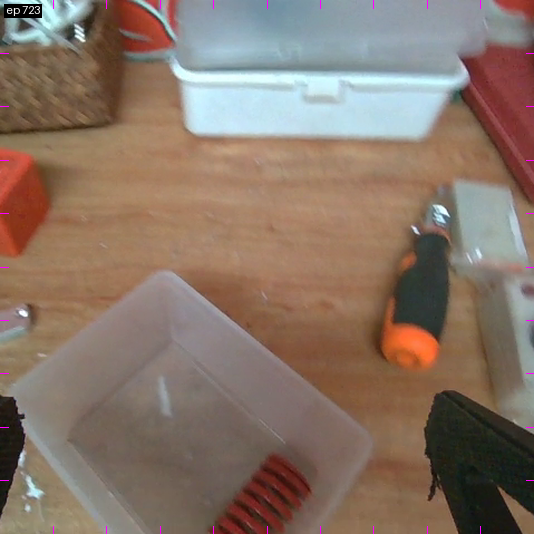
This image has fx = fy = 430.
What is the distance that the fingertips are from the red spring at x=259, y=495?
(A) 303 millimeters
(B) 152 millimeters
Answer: B
